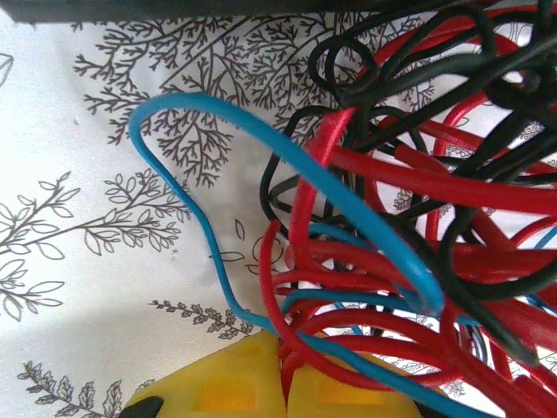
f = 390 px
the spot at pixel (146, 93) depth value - 0.079m
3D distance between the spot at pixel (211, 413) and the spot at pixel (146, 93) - 0.061m
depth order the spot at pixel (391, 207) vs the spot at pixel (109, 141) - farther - the spot at pixel (391, 207)
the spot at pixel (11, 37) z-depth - 0.071m
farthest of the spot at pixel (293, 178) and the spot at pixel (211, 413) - the spot at pixel (293, 178)
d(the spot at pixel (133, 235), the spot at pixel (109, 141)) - 0.020m
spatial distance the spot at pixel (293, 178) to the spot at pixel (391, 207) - 0.030m
